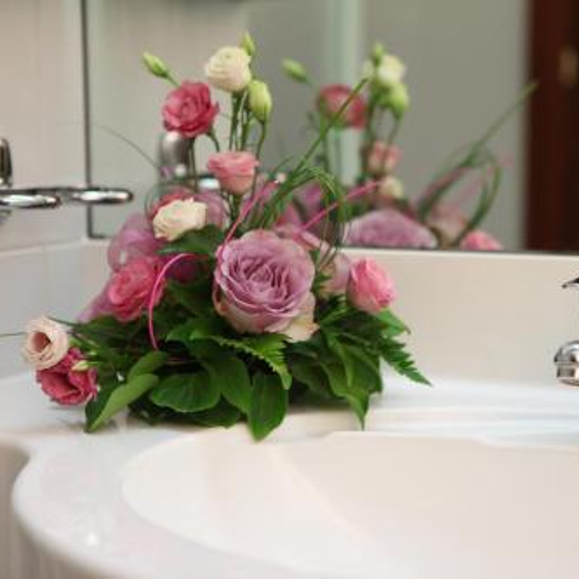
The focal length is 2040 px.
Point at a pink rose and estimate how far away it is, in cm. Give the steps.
Position in the image: (265, 284)
Edge pixels: (230, 242), (305, 334)
Size in the image = sqrt((305 - 230)**2 + (334 - 242)**2) = 119 px
Actual size ~ 9.0 cm
Distance = focal length * actual size / size in the image = 2040 * 9.0 / 119 = 154.3 cm
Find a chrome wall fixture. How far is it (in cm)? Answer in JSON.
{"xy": [6, 197], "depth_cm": 167.9}
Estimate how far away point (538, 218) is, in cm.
174.0
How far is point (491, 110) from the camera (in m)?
1.761
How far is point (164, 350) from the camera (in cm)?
160.5
